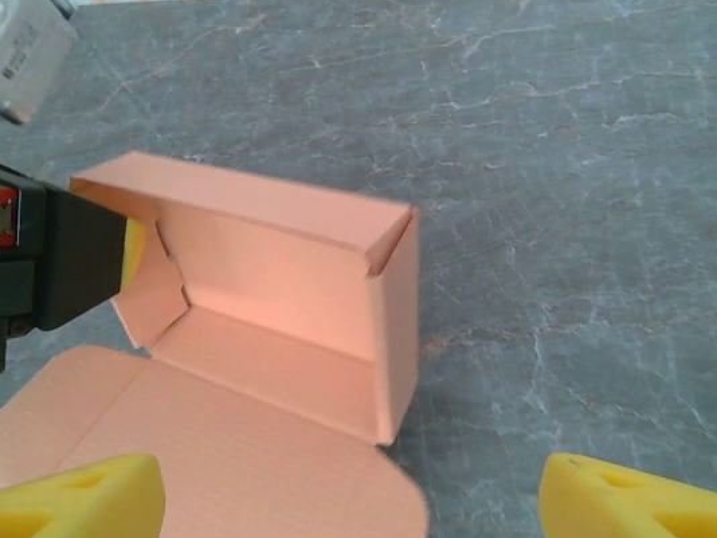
Pixel <372, 79> lies at roughly 0.454 meters from the camera.
Pixel <261, 290> has a depth from the camera of 0.263 meters.
Relative to the camera, pixel <620, 208> sits at a depth of 0.339 meters.
Pixel <630, 493> has a depth from the camera of 0.074 meters.
The depth at pixel <125, 431> is 0.245 meters.
The camera is separated from pixel <160, 459> by 0.234 meters.
Between pixel <620, 208> and pixel <527, 164>, the distance is 0.070 meters.
The z-distance from the camera to pixel <527, 164> is 0.373 meters.
